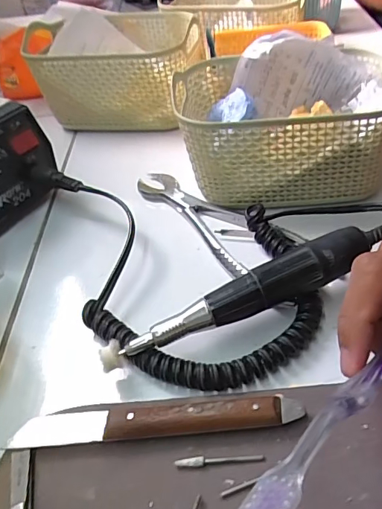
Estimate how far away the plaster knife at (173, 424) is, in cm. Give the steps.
Edges: (16, 433), (305, 409)
Actual size across the line of sight ≈ 15.2 cm
Apparent size = √((305 - 16)² + (433 - 409)²) = 290 px
Focal length ≈ 460 px
Distance from the camera = focal length · actual size / apparent size = 460 · 15.2 / 290 = 24.1 cm
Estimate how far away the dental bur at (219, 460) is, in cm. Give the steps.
Edges: (173, 462), (264, 460)
Actual size across the line of sight ≈ 4.5 cm
Apparent size = √((264 - 173)² + (462 - 460)²) = 91 px
Distance from the camera = focal length · actual size / apparent size = 460 · 4.5 / 91 = 22.7 cm
